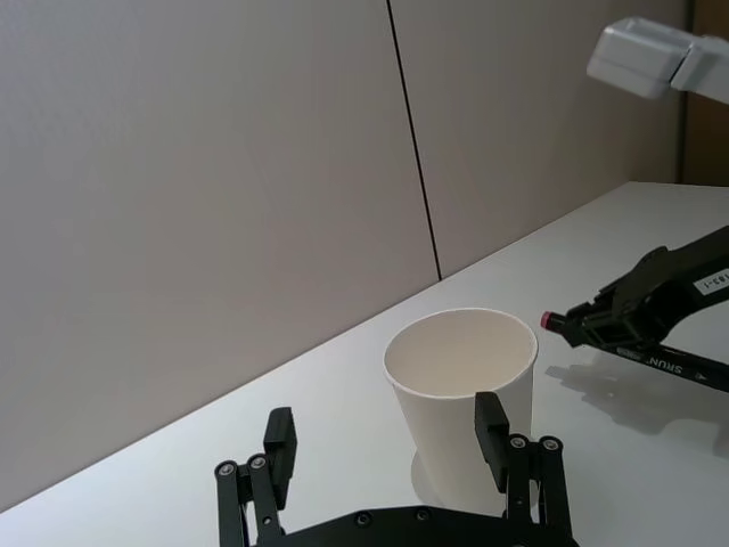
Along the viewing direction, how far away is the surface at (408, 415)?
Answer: 255 mm
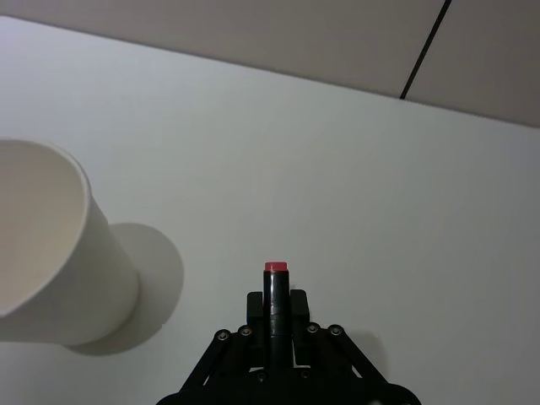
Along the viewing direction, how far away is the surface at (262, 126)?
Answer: 315 mm
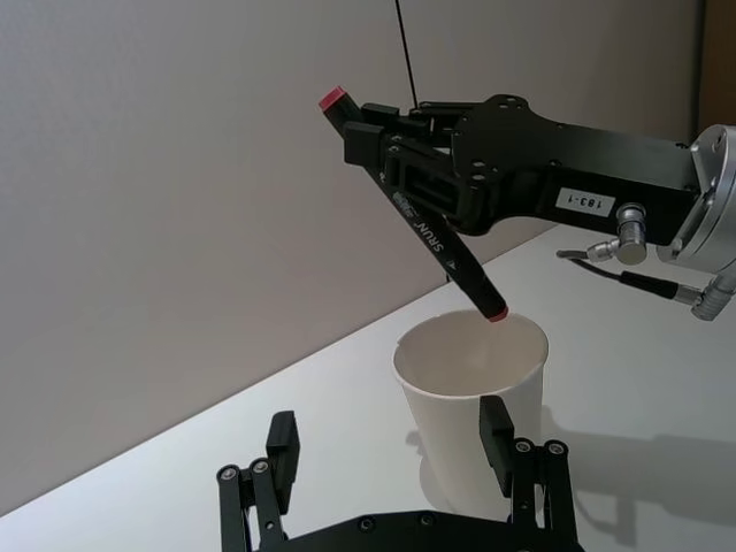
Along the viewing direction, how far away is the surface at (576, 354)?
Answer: 410 mm
